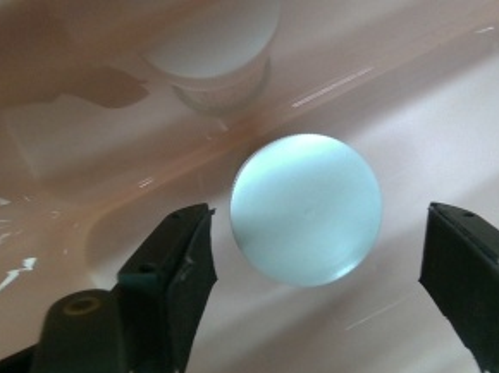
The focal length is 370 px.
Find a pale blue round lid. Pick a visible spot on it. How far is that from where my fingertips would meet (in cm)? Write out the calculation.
Where the fingertips would meet: pixel (314, 231), depth ≈ 11.4 cm
Pale blue round lid: pixel (307, 208), depth ≈ 9.8 cm
Ahead = object depth − fingertip depth = 9.8 − 11.4 = -1.6 cm
Right of the fingertips ≈ -0.3 cm
Down from the fingertips ≈ -0.7 cm
Straight-line distance = √(ahead² + right² + down²) = √((-1.6)² + (-0.3)² + (-0.7)²) = 1.8 cm
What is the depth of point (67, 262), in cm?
14.5
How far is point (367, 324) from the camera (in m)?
0.162
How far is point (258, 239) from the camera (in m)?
0.097
